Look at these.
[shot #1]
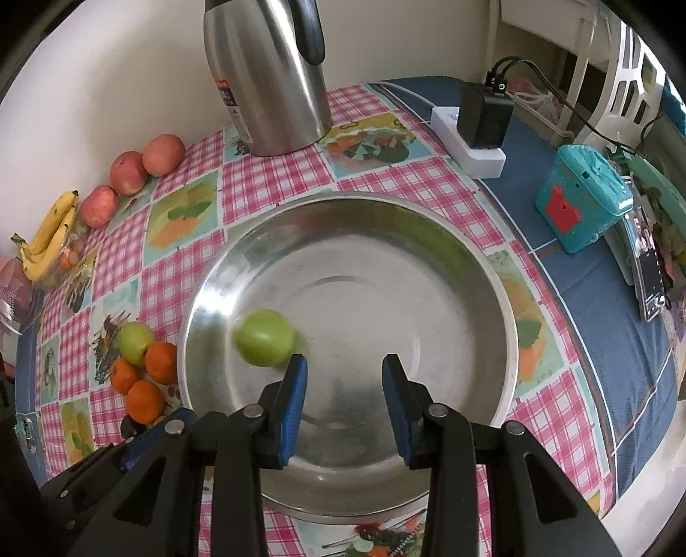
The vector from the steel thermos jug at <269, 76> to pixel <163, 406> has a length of 33.4 cm.
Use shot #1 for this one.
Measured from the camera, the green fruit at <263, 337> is 16.4 cm away.
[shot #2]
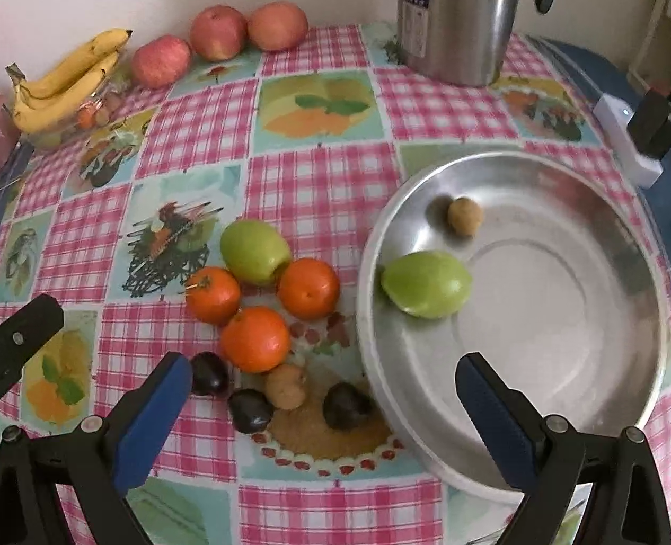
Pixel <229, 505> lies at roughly 15.9 cm from the camera.
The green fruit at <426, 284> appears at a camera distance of 17.1 cm.
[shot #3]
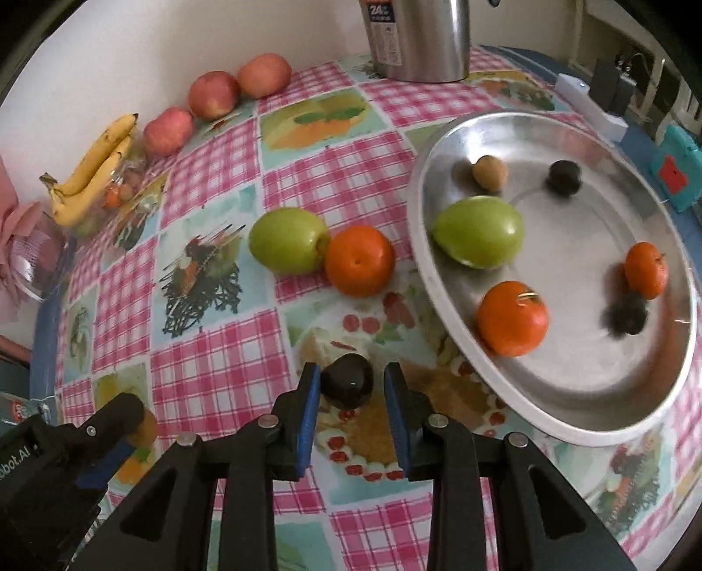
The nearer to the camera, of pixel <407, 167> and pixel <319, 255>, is pixel <319, 255>.
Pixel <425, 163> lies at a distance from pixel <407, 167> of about 4.7 cm.
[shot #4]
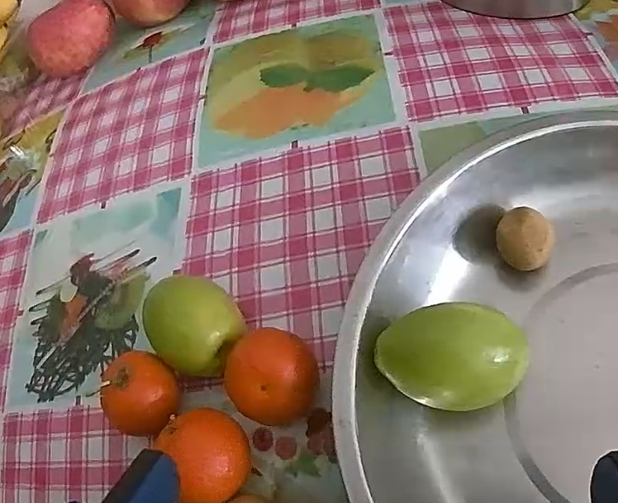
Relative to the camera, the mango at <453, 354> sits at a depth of 15.9 cm.
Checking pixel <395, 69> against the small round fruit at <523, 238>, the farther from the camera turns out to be pixel <395, 69>.
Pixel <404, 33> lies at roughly 30.1 cm from the camera.
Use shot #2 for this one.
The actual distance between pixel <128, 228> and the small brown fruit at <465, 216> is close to 27.5 cm.
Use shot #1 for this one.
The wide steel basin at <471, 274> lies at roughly 16.9 cm from the camera.
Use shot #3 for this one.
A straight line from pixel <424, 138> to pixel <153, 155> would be 36.5 cm long.
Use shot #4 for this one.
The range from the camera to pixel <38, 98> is 41.4 cm.
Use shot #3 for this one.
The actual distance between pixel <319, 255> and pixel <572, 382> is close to 16.0 cm.
